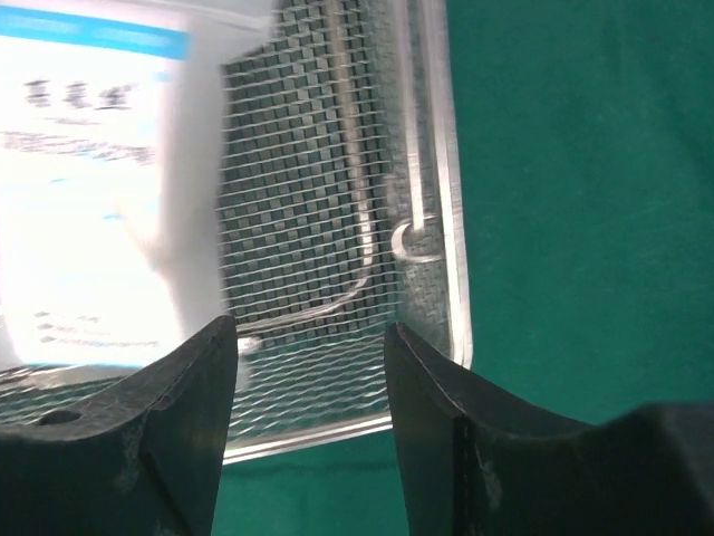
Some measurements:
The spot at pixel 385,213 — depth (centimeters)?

Somewhere near 22.1 cm.

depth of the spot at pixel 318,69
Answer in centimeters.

Its depth is about 19.7 cm.

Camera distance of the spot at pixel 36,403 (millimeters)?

Roughly 212 mm from the viewpoint.

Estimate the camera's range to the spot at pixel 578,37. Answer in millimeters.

216 mm from the camera.

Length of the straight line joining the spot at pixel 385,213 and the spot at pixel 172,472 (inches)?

roughly 6.3 in

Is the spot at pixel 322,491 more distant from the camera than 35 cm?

No.

